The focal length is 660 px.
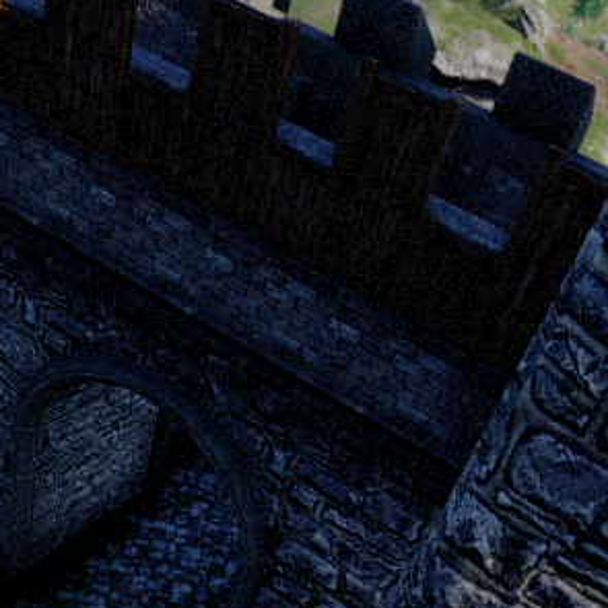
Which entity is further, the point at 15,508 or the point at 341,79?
the point at 15,508

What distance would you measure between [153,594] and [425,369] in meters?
10.5

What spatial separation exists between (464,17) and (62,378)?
4938 cm

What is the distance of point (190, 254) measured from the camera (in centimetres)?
904

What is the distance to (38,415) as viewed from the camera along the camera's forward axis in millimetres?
12361

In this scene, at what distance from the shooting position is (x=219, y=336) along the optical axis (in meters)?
9.25

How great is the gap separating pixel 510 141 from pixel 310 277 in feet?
13.6

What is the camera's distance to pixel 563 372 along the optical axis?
13.3 ft

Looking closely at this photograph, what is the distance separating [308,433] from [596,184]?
5.20 meters

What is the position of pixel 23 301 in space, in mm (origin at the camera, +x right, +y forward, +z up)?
(-4432, 11756, -89)

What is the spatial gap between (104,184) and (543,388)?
6984 millimetres

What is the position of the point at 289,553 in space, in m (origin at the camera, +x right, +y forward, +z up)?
(-0.22, 10.30, -4.03)

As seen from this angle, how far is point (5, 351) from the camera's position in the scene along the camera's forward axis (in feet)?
40.6

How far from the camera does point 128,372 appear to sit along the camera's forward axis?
1075cm

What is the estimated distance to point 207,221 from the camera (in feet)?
28.7

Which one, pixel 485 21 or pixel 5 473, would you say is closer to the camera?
pixel 5 473

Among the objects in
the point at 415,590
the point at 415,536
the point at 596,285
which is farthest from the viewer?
the point at 415,536

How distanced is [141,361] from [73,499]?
607 centimetres

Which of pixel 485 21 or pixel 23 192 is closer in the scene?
pixel 23 192

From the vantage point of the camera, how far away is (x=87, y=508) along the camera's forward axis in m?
15.7

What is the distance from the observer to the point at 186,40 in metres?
12.6

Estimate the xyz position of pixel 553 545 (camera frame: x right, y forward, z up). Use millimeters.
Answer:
(1791, 4335, -1733)

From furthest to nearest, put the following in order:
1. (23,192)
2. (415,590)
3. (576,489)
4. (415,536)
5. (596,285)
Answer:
(23,192) > (415,536) > (415,590) > (576,489) > (596,285)
